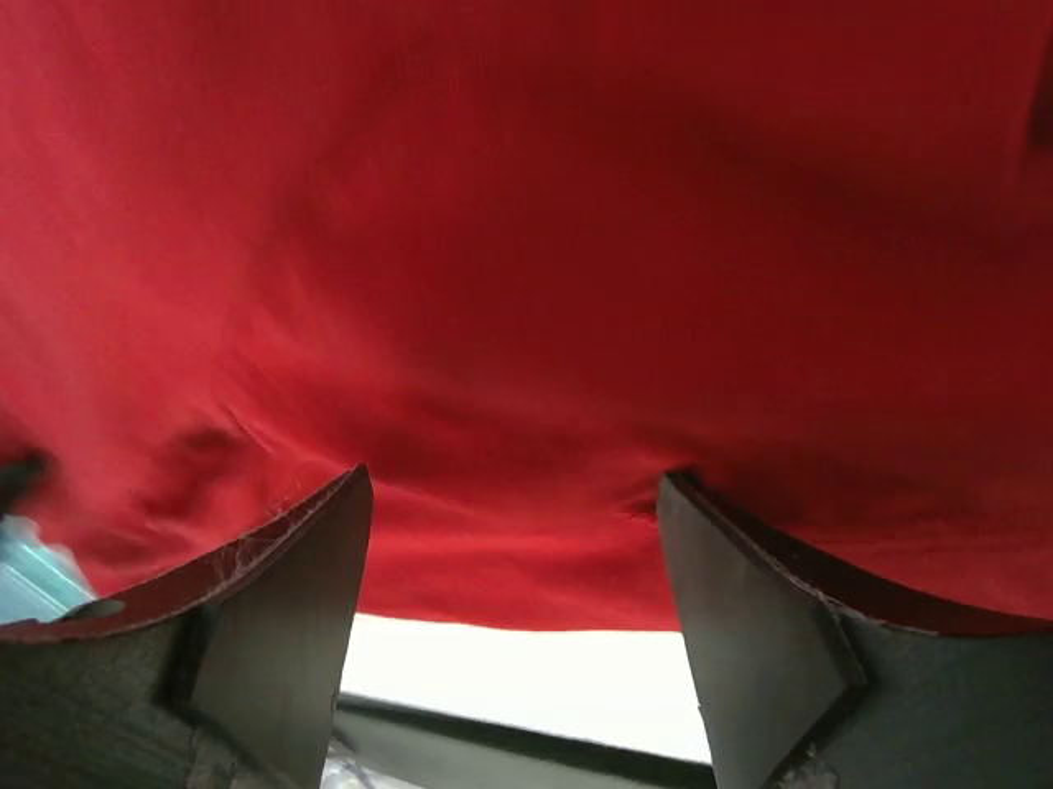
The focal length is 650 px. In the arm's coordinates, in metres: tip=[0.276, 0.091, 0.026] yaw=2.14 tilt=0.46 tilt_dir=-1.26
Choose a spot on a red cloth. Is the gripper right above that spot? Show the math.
Red cloth: at (524, 258)
Going straight down, the gripper lands at: (536, 450)
Error right in the image ≈ -0.005 m
Error up in the image ≈ 0.050 m
Image right, in the arm's axes = (cos(yaw), sin(yaw)) = (cos(2.14), sin(2.14)) = (-0.539, 0.842)
Image up, in the arm's axes = (-sin(yaw), cos(yaw)) = (-0.842, -0.539)
Move = error right × image right + error up × image up = -0.005 × (-0.539, 0.842) + 0.050 × (-0.842, -0.539) = (-0.039, -0.031) m
Goal = tip + move = (0.276, 0.091) + (-0.039, -0.031) = (0.237, 0.060) m
Length of the move = √((-0.039)² + (-0.031)²) = 0.050 m
Lined up (within 0.02 m)? 0.050 ≥ 0.02, so no
